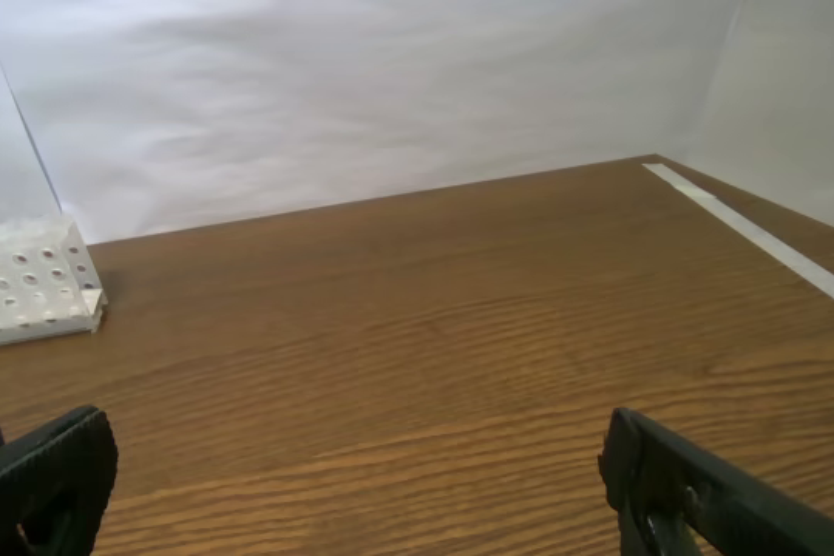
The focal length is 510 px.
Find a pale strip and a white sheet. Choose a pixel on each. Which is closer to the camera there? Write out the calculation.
Pale strip: pixel (796, 261), depth ≈ 45.3 cm
White sheet: pixel (223, 110), depth ≈ 56.0 cm
Compare the depths: 45.3 < 56.0
Closer: pale strip
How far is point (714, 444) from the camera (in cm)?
29.8
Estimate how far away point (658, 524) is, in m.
0.082
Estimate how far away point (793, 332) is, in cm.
37.5
